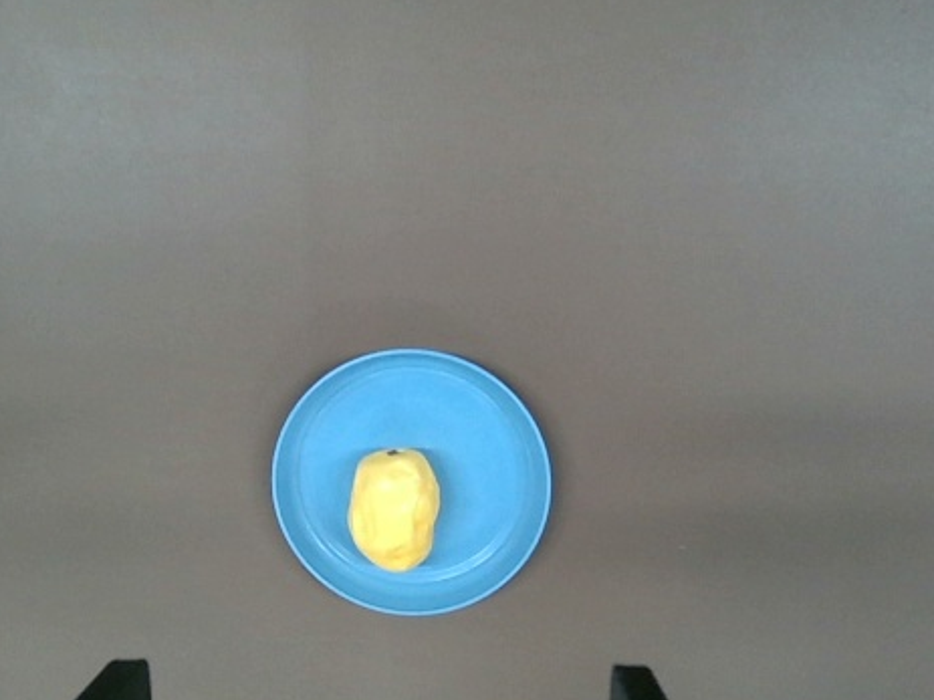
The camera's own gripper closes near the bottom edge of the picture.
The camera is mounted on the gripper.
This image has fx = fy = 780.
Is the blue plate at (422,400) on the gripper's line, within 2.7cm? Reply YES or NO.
YES
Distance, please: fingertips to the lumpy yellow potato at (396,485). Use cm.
36.1cm
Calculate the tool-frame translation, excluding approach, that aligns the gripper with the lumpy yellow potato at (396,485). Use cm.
left: 1.4cm, down: 4.0cm
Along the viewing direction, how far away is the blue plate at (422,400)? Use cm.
55.8cm
